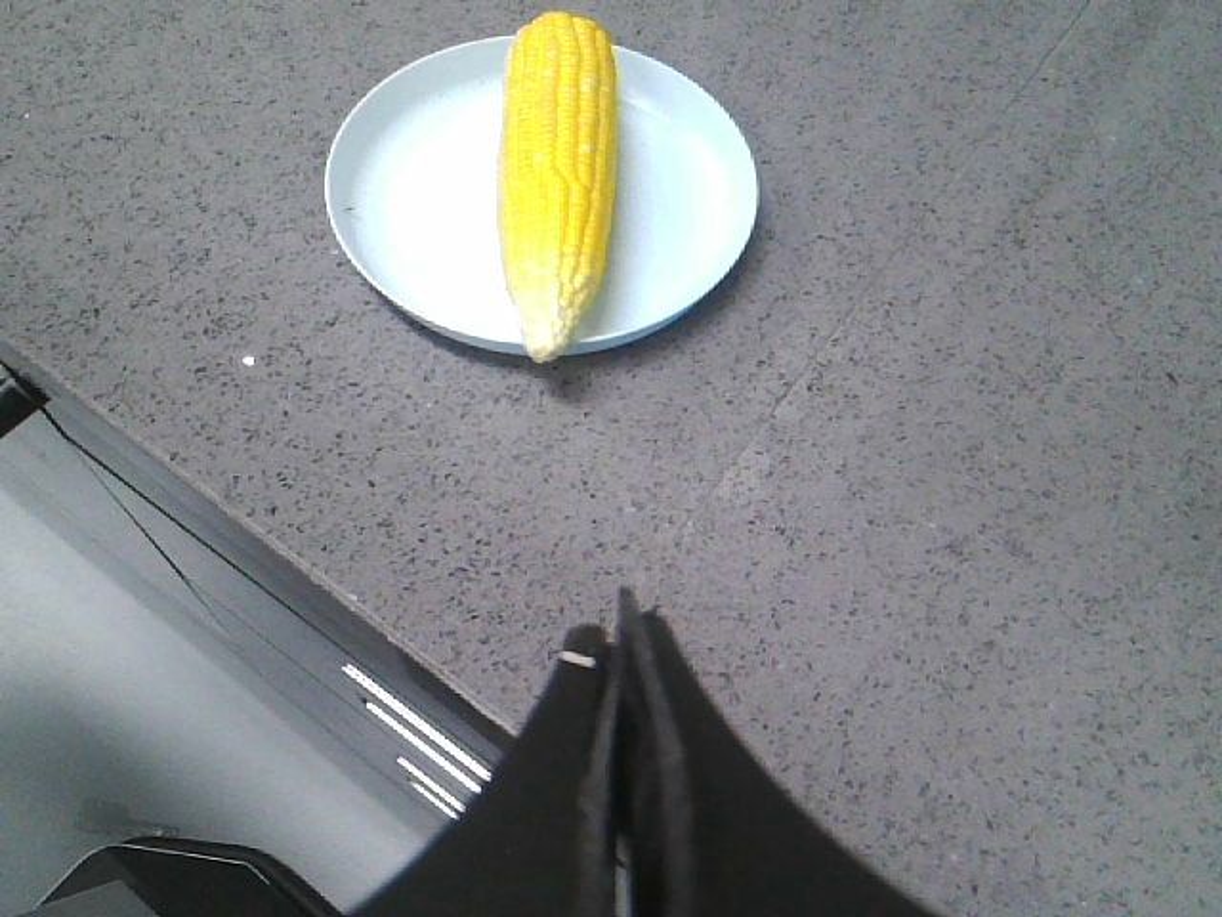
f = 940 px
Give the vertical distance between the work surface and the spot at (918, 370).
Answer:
Its height is 0 cm.
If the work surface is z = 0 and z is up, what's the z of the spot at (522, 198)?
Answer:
It's 5 cm up.
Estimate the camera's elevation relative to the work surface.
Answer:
The camera is at 31 cm.
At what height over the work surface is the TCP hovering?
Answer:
I'd estimate 19 cm.
